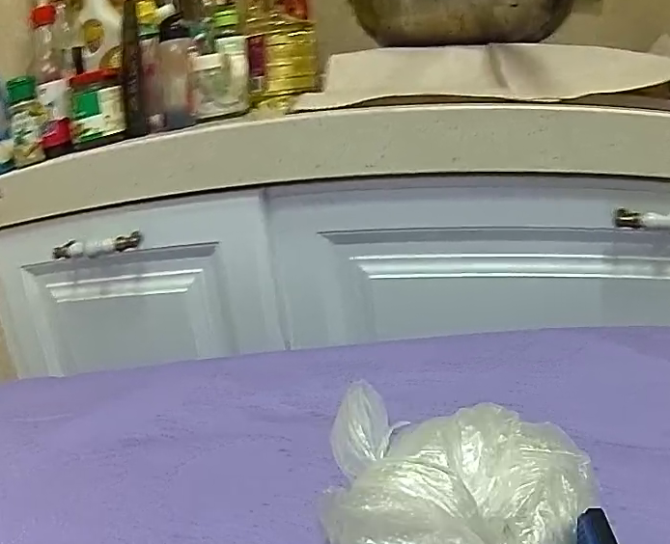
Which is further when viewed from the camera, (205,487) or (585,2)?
(585,2)

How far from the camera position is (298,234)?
0.596m

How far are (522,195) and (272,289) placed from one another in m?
0.267

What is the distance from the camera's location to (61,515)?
0.310 m

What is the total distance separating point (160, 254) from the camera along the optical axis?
2.059 feet

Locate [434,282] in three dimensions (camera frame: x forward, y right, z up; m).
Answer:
(0.583, 0.099, -0.010)

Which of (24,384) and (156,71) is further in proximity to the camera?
(156,71)

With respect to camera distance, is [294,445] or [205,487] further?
[294,445]

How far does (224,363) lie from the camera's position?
1.547ft

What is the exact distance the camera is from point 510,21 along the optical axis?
0.665 meters

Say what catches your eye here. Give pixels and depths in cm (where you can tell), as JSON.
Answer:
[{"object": "counter", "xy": [559, 135], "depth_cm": 48.9}, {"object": "crumpled clear plastic bag", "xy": [458, 530]}, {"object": "purple table cover", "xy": [76, 530], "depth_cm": 29.5}]

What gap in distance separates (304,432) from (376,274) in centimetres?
25.9

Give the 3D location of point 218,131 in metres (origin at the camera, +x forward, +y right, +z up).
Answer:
(0.561, -0.116, 0.138)

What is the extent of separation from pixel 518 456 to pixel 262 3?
0.871 meters

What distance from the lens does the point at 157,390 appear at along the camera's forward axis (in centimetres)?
44.5

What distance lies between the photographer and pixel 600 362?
0.391m

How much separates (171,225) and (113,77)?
21.5cm

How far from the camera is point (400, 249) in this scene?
0.583 meters
